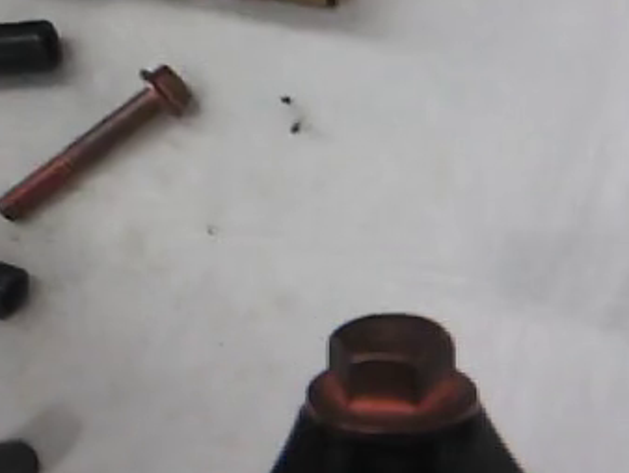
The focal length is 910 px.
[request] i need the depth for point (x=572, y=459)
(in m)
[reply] It's roughly 0.287 metres from the lens.
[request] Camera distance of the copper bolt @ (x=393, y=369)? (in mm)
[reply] The copper bolt @ (x=393, y=369) sits about 96 millimetres away.
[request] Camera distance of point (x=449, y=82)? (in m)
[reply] Close to 0.306 metres.
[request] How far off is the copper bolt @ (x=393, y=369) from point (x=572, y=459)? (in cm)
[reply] ~21.2 centimetres
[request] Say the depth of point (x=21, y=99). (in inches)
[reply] It's roughly 12.7 inches from the lens.
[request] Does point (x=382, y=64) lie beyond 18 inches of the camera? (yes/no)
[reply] no
